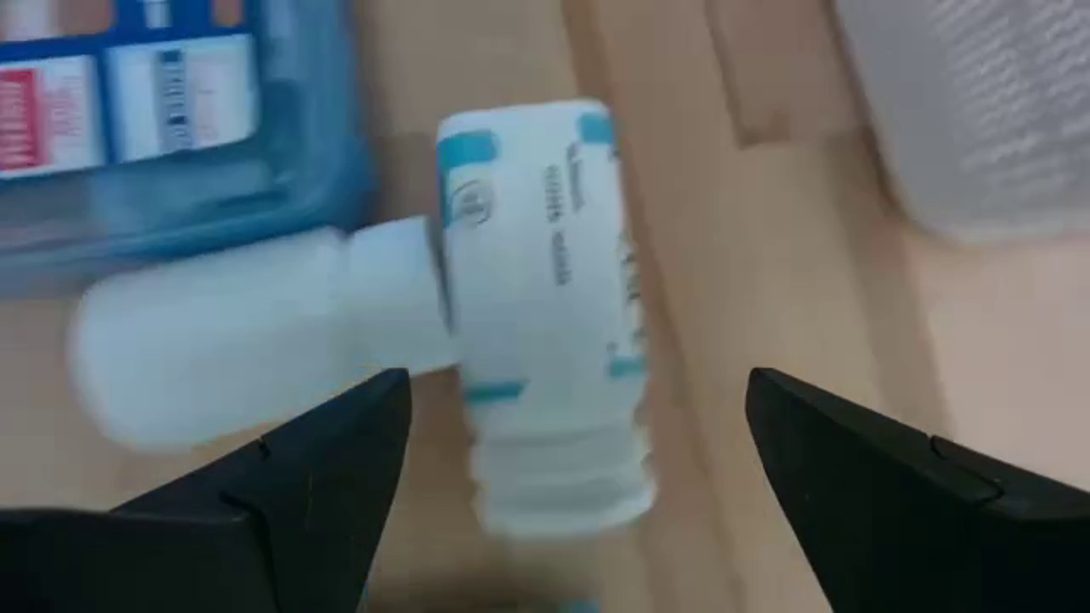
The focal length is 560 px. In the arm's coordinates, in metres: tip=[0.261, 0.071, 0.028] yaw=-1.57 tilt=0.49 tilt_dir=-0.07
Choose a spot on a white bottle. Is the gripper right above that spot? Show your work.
White bottle: pixel (547, 315)
Going straight down, the gripper lands at: (595, 400)
Error right in the image ~ -0.010 m
Error up in the image ~ 0.015 m
Image right, in the arm's axes = (cos(yaw), sin(yaw)) = (cos(-1.57), sin(-1.57)) = (0.001, -1.000)
Image up, in the arm's axes = (-sin(yaw), cos(yaw)) = (1.000, 0.001)
Move = error right * image right + error up * image up = -0.010 * (0.001, -1.000) + 0.015 * (1.000, 0.001) = (0.015, 0.010) m
Goal = tip + move = (0.261, 0.071) + (0.015, 0.010) = (0.276, 0.081) m
Distance to move = sqrt(0.015**2 + 0.010**2) = 0.018 m
Lined up (within 0.02 m)? 0.018 < 0.02, so yes
